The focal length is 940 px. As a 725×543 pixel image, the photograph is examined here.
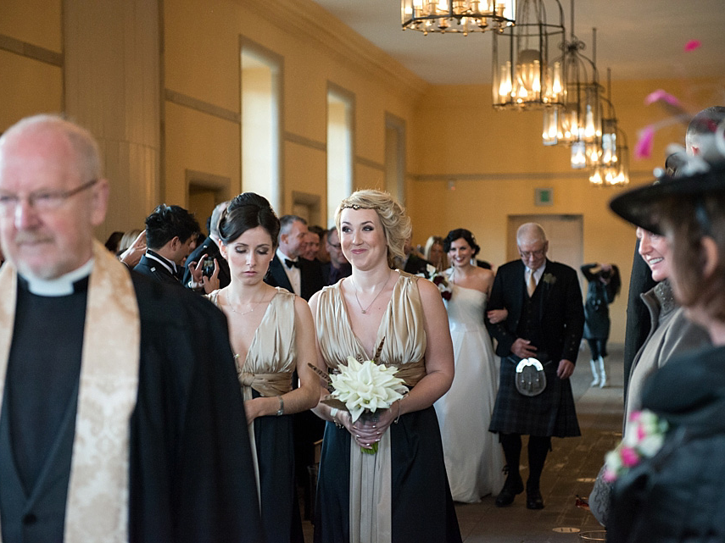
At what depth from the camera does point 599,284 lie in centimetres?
1400

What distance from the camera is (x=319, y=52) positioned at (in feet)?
45.5

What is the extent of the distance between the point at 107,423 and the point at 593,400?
10251 mm

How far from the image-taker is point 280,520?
3672 mm

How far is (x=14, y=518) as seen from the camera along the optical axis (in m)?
2.06

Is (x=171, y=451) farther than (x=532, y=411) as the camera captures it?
No

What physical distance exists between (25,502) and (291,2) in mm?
10938

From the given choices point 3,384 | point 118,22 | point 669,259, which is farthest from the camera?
point 118,22

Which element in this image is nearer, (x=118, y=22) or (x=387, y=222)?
(x=387, y=222)

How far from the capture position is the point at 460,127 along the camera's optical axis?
19829 mm

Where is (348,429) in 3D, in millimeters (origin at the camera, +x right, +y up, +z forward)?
(-54, -628, 3760)

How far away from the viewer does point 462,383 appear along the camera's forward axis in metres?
7.00

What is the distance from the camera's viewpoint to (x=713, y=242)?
1.58 m

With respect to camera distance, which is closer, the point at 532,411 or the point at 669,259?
the point at 669,259

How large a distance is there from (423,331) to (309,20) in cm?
984

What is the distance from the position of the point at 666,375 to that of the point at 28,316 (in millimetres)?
1397

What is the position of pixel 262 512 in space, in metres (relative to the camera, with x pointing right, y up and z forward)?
(-0.39, -0.94, 3.67)

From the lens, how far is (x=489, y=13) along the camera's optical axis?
6.10 m

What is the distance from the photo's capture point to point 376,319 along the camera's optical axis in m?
4.02

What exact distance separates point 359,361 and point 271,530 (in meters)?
0.78

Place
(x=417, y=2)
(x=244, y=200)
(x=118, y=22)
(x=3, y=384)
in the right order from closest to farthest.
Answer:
(x=3, y=384), (x=244, y=200), (x=417, y=2), (x=118, y=22)

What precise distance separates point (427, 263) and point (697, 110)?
6953mm

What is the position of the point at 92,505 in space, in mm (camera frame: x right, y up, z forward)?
(-584, -507, 2051)
